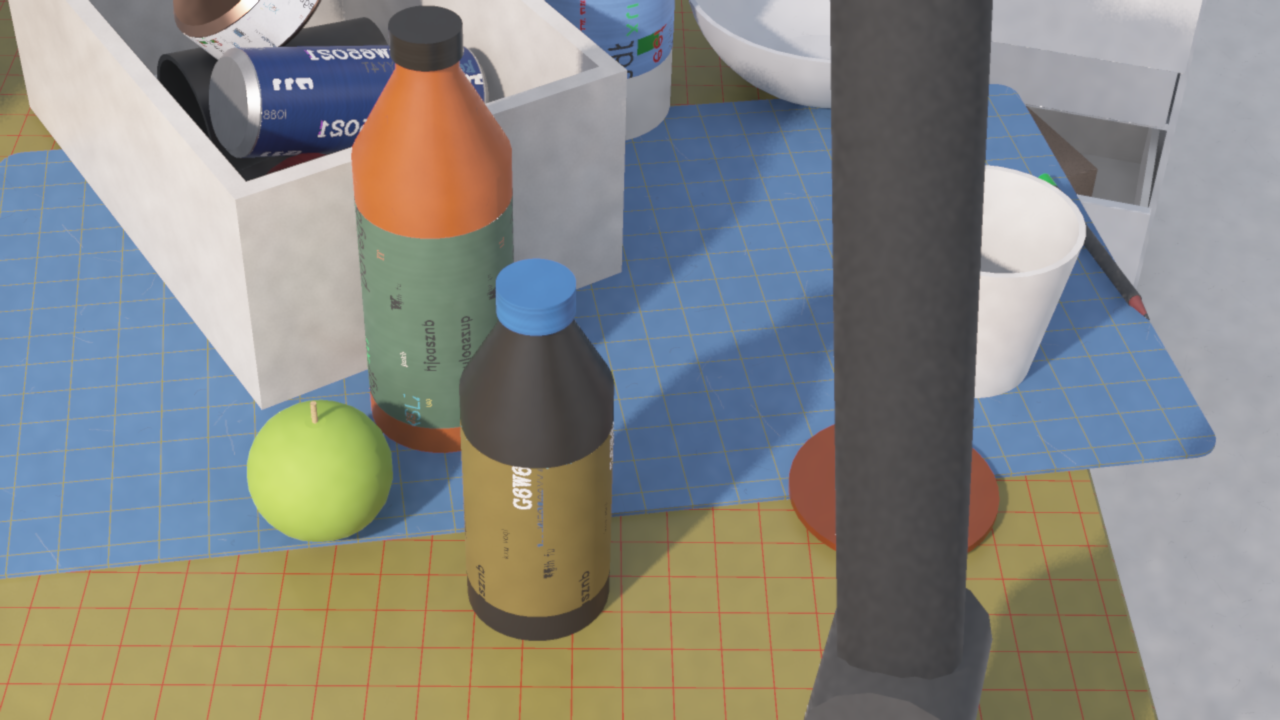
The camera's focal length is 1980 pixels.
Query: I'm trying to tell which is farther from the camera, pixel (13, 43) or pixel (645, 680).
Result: pixel (13, 43)
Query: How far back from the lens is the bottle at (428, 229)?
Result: 82.0 cm
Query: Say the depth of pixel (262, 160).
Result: 104.7 cm
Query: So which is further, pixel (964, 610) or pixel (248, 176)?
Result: pixel (248, 176)
